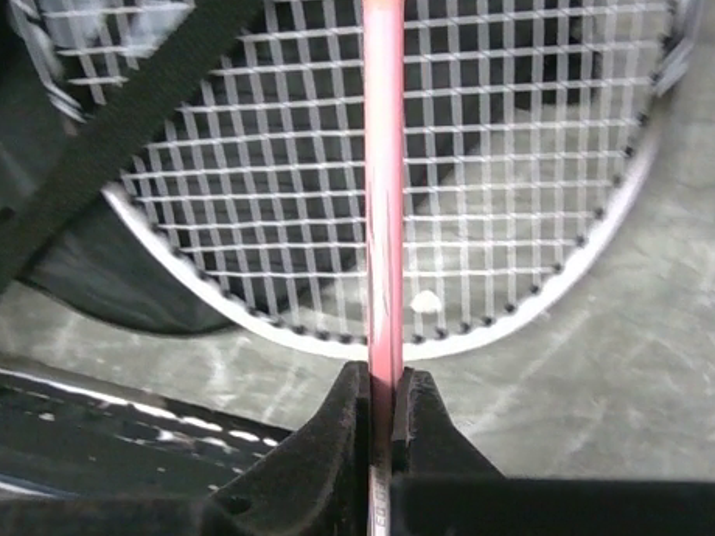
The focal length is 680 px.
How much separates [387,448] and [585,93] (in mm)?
151

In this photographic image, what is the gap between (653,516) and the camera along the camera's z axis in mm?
31

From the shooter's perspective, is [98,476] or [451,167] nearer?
[451,167]

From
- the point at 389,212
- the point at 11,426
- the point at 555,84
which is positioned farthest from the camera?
the point at 11,426

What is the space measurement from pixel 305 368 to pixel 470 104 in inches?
4.79

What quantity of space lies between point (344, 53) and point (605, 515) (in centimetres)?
19.5

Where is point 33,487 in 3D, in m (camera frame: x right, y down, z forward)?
(-0.147, 0.100, 0.316)

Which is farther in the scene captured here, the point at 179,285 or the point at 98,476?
the point at 98,476

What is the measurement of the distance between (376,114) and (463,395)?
162 mm

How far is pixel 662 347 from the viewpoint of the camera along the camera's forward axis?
23.6cm

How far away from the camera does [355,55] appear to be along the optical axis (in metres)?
0.21

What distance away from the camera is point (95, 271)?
0.25m

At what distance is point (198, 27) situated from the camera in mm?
207

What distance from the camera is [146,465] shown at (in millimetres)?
301

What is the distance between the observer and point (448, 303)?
241 millimetres

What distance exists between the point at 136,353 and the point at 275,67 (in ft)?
0.44

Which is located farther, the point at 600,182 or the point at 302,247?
the point at 302,247

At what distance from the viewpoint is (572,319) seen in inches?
9.42

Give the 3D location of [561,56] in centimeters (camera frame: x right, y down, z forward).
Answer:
(6.2, -6.4, 20.1)

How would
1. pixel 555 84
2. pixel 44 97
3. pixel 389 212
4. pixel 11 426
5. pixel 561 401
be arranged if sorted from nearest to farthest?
pixel 389 212, pixel 555 84, pixel 44 97, pixel 561 401, pixel 11 426

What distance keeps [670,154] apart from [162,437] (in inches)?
9.07

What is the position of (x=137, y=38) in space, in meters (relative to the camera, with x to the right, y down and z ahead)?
(-0.069, -0.073, 0.225)

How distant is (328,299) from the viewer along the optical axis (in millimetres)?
243
